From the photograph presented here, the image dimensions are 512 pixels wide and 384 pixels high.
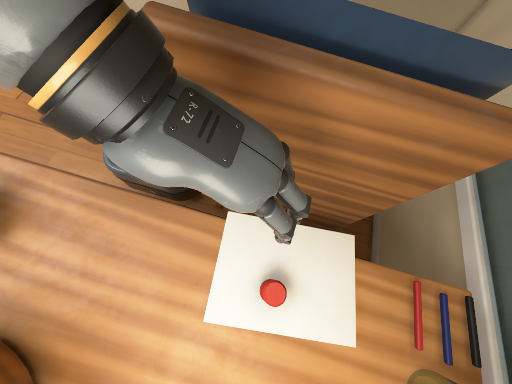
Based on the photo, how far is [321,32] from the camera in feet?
0.85

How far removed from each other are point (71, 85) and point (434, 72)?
1.212 ft

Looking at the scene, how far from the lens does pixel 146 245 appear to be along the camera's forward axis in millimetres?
426

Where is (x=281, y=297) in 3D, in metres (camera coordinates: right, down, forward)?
(0.045, 0.186, 0.363)

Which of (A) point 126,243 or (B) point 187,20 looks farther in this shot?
(A) point 126,243

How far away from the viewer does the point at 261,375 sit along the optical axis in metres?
0.37

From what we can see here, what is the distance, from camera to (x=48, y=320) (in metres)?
0.36

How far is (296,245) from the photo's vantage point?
1.500ft

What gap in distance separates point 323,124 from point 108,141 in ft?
0.85

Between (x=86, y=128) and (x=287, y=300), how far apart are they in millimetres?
434

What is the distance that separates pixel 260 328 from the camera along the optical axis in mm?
393

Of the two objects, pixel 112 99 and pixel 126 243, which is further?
pixel 126 243

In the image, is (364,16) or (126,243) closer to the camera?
(364,16)

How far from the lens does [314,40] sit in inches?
10.46

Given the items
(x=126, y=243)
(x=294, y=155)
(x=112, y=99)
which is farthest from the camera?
(x=126, y=243)

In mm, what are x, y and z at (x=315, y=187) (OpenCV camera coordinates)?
(131, -10, 455)

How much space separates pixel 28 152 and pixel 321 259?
5.569 ft

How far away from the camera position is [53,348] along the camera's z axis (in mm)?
352

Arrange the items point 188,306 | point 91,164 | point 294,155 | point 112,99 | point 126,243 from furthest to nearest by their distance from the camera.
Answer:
point 91,164 → point 126,243 → point 188,306 → point 294,155 → point 112,99

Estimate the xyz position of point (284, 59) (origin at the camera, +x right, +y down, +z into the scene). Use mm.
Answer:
(31, -143, 222)

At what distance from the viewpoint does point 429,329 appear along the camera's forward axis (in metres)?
0.43

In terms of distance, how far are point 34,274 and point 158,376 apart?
11.74 inches

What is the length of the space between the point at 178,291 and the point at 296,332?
0.24 m
